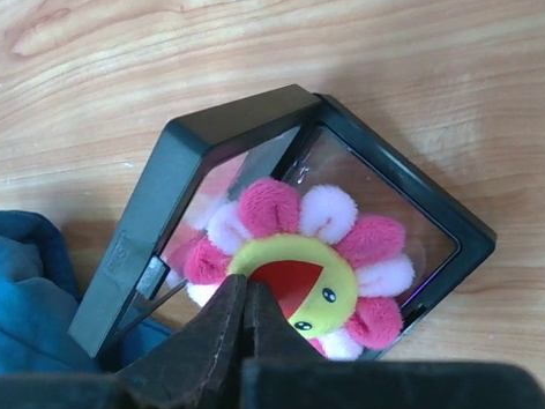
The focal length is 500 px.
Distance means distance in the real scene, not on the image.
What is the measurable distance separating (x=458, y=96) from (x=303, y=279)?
6.7 cm

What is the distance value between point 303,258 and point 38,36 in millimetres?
171

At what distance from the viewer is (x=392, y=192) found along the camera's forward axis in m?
0.154

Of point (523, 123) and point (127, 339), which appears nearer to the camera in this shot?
point (523, 123)

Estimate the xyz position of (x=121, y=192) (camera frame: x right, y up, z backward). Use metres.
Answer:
(-0.067, 0.005, -0.219)

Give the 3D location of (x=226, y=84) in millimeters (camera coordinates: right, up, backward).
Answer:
(-16, 42, -179)

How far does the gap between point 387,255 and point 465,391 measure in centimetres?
11.0

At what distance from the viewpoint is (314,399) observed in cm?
3.2

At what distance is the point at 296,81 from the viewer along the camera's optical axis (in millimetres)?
165

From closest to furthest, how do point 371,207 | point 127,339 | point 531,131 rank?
1. point 531,131
2. point 371,207
3. point 127,339

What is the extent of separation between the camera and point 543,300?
0.456 feet

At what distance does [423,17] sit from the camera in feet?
0.462

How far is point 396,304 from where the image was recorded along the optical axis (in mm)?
147

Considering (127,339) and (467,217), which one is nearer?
(467,217)

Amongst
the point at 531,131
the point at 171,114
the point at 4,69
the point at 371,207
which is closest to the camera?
the point at 531,131

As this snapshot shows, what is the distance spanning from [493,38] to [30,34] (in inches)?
7.77

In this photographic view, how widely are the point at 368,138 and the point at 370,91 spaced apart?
17mm

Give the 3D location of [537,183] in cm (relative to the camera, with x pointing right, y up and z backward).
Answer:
(7.2, 0.6, -13.4)

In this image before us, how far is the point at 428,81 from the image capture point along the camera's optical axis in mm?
143

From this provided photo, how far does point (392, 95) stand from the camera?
0.150 meters

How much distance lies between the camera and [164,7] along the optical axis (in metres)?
0.186

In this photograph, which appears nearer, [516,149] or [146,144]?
[516,149]
